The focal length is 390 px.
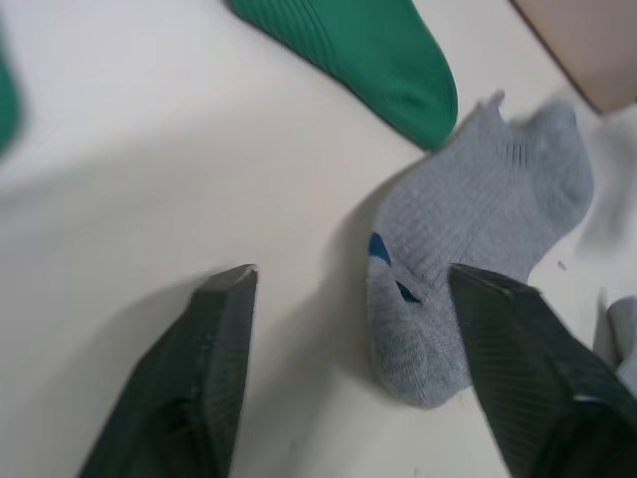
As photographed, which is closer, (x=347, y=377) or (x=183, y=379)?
(x=183, y=379)

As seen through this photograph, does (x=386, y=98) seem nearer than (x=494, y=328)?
No

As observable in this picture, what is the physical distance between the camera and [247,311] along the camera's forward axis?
8.7 cm

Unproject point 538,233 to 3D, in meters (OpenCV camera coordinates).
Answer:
(0.111, -0.003, 0.196)

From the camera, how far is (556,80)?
32.4cm

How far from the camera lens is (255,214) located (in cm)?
12.5

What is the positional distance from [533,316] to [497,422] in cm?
2.3

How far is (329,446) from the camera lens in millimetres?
111

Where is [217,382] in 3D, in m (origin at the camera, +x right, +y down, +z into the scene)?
(-0.017, 0.024, 0.064)

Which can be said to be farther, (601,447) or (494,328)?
(494,328)

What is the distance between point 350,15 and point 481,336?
13.9cm

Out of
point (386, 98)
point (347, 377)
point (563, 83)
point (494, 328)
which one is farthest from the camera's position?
point (563, 83)

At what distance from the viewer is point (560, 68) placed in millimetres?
335

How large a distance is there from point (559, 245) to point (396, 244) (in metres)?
0.149

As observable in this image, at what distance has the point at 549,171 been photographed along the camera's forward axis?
215mm

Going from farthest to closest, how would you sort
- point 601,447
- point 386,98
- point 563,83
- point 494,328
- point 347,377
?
point 563,83 > point 386,98 > point 347,377 > point 494,328 > point 601,447

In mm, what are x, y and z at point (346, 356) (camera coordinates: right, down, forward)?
(9, 38, 126)

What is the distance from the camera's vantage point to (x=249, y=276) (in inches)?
3.45

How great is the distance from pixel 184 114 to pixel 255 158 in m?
0.026

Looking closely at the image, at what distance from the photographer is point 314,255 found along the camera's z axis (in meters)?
0.132

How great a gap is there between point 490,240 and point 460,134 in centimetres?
6.6

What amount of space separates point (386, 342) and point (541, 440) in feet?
0.158

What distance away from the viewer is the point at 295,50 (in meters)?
0.166
